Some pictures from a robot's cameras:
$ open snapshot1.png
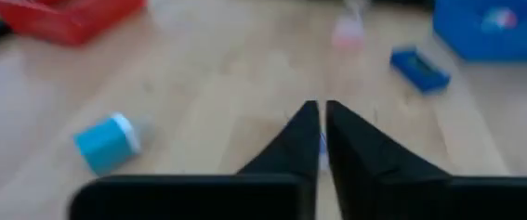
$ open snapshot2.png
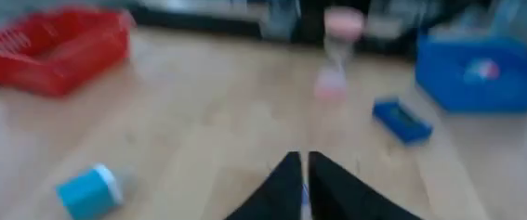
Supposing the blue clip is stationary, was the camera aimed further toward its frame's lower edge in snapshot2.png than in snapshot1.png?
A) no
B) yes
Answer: A) no
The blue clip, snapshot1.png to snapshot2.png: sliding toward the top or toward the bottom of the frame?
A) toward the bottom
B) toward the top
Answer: A) toward the bottom
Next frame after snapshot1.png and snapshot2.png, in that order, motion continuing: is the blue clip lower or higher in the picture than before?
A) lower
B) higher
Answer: A) lower
